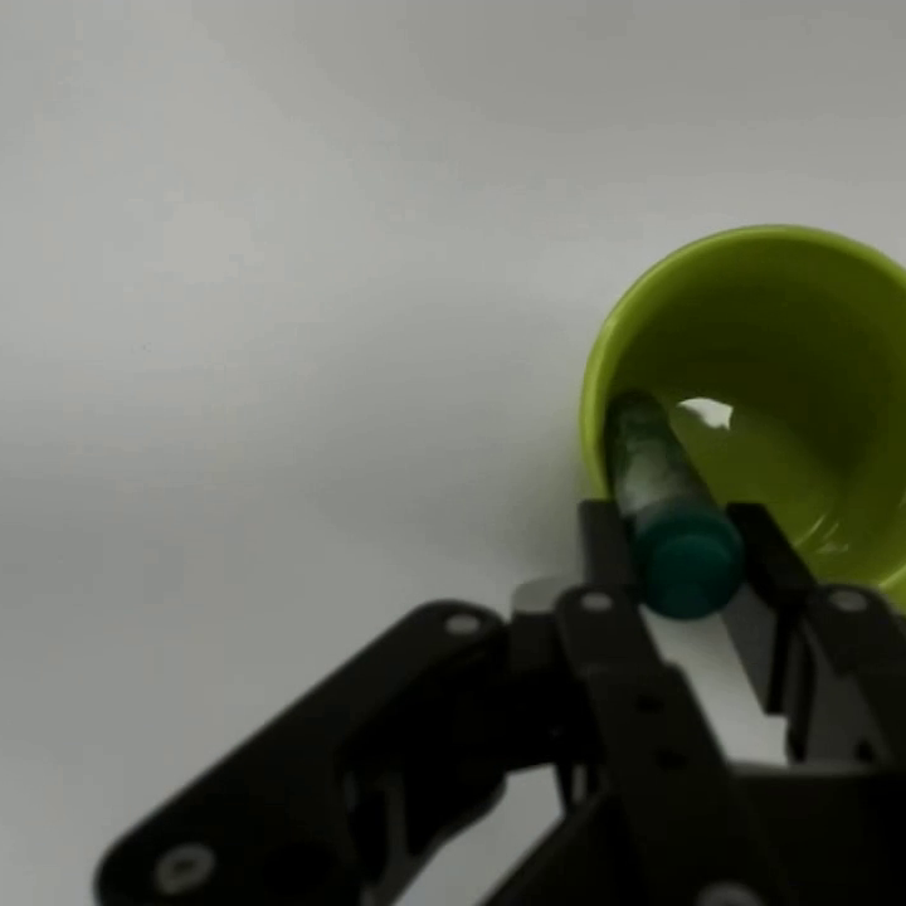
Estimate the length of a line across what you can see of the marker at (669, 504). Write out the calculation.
True size ≈ 1.5 cm
Endpoints: (623, 518), (709, 494)
Apparent size = √((709 - 623)² + (518 - 494)²) = 89 px
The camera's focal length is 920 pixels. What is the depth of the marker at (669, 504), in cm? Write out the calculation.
Distance from the camera = focal length · true size / apparent size = 920 · 1.5 / 89 = 15.5 cm
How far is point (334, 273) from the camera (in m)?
0.305
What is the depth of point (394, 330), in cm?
30.2
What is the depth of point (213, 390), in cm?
30.5
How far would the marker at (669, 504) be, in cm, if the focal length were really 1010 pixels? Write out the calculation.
Distance from the camera = focal length · true size / apparent size = 1010 · 1.5 / 89 = 17.0 cm
